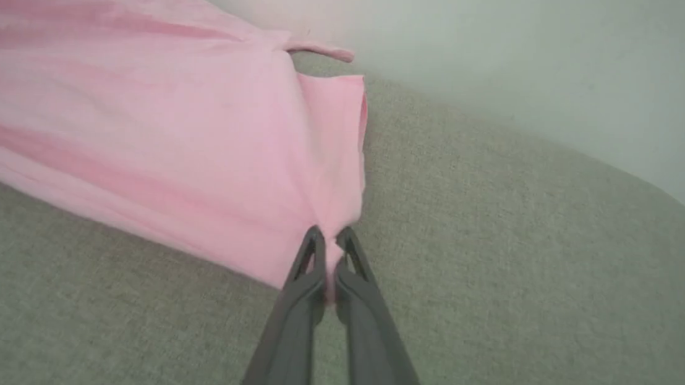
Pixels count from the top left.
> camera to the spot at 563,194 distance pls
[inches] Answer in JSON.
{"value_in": 8}
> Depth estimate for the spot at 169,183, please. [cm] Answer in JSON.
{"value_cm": 15}
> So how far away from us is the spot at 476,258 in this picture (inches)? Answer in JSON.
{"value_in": 6}
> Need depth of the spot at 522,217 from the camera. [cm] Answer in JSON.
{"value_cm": 18}
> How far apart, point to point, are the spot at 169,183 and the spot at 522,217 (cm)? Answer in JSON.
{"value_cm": 20}
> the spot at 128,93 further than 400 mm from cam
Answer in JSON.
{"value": false}
